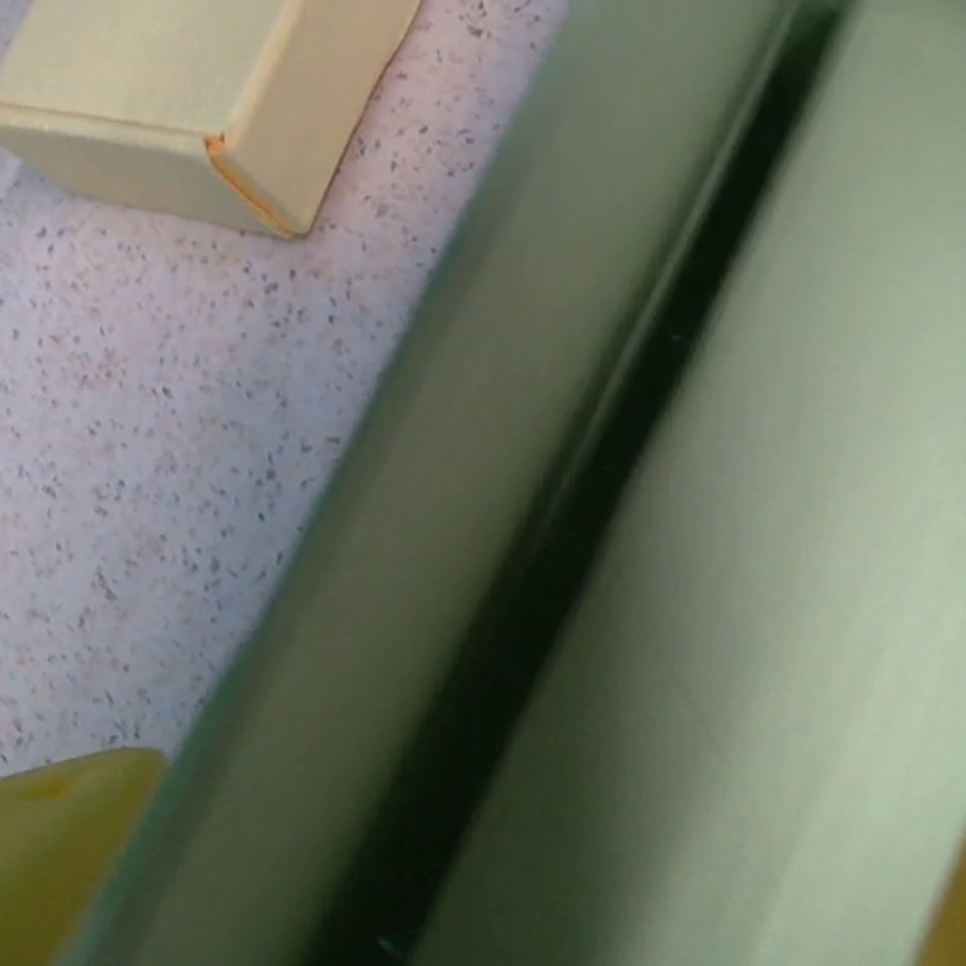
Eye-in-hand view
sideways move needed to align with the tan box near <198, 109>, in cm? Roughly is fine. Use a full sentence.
With respect to the gripper tips, the lateral displacement of the tan box near <198, 109> is 8 cm to the left.
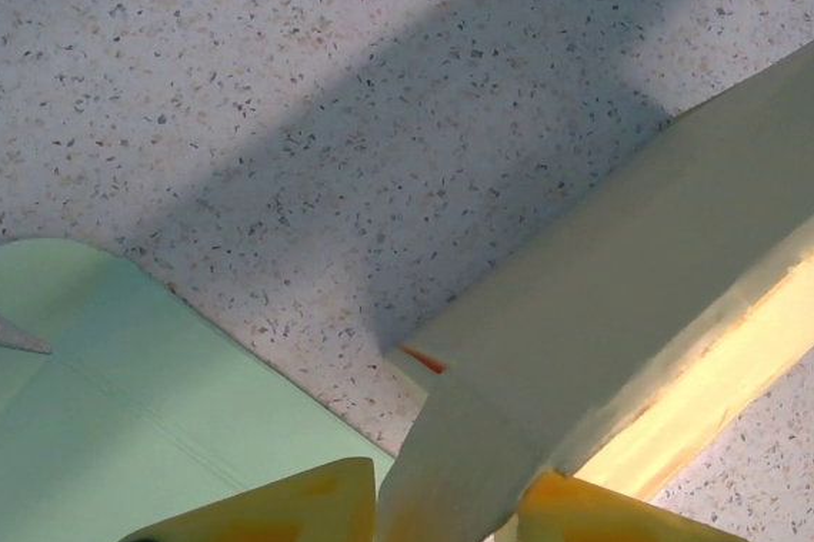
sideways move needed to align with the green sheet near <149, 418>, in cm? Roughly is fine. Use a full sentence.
With respect to the gripper tips, the lateral displacement of the green sheet near <149, 418> is 10 cm to the left.
